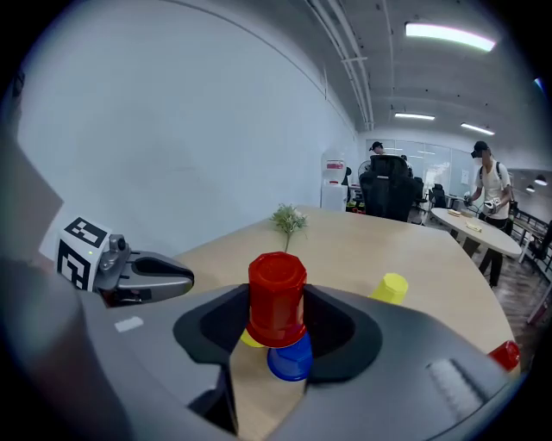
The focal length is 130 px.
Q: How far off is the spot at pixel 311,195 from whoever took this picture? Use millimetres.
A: It's 1420 mm away.
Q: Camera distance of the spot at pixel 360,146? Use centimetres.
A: The spot at pixel 360,146 sits about 379.5 cm away.
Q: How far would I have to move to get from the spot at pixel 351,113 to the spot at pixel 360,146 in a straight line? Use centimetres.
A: approx 146.3 cm
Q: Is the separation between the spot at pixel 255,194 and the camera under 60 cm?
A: No.
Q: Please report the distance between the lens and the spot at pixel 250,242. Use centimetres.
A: Estimated at 48.3 cm.
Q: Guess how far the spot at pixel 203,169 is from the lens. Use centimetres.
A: 53.5 cm or so.
